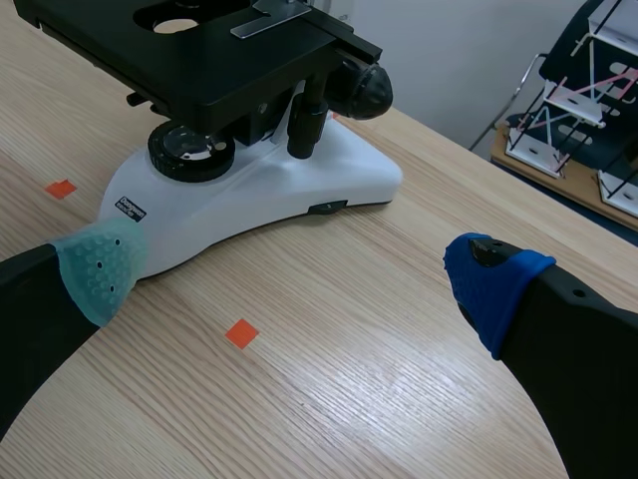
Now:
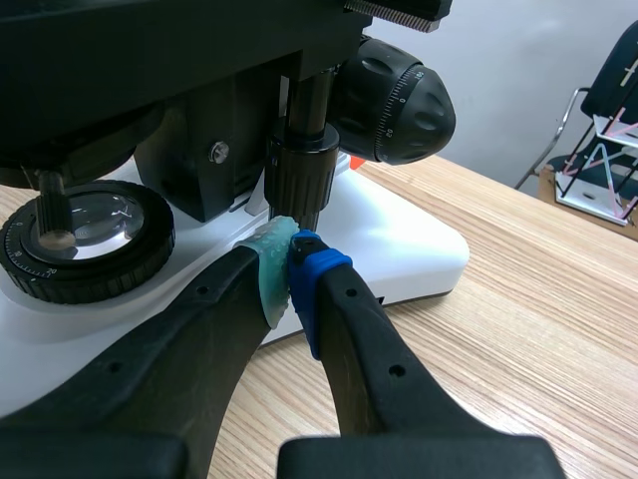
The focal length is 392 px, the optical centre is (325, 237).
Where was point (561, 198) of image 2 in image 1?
[510, 150]
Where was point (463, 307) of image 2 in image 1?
[397, 213]
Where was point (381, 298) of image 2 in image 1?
[345, 201]
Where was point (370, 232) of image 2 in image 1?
[342, 159]
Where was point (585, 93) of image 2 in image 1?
[544, 58]
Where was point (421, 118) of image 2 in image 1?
[372, 96]
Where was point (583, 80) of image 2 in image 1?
[546, 45]
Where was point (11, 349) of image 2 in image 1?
[160, 202]
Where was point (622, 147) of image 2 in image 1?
[564, 110]
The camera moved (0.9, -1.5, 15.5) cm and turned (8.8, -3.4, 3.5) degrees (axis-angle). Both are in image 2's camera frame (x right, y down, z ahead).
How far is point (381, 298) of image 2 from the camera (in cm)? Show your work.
Same point in image 1: (345, 201)
Lens distortion: small
Corrected for the turn = (345, 201) rotated by (-8.8, 3.4, -3.5) degrees = (368, 259)
Parallax in y = 259 - 298 = -39 px
Pixels from centre = 259 - 237 = 22 px
Depth = (focal length * move down - pixels from centre * move ahead) / parallax = (392 * (-1.5) - 22 * 15.5) / (-39) = (-588 - 341) / (-39) = -929 / (-39) = 23.8 cm
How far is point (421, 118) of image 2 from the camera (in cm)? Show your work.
Same point in image 1: (372, 96)
Lens distortion: small
Corrected for the turn = (372, 96) rotated by (-8.8, 3.4, -3.5) degrees = (387, 157)
Parallax in y = 157 - 118 = 39 px
Pixels from centre = 157 - 237 = -80 px
Depth = (focal length * move down - pixels from centre * move ahead) / parallax = (392 * (-1.5) - (-80) * 15.5) / 39 = (-588 - (-1240)) / 39 = 652 / 39 = 16.7 cm
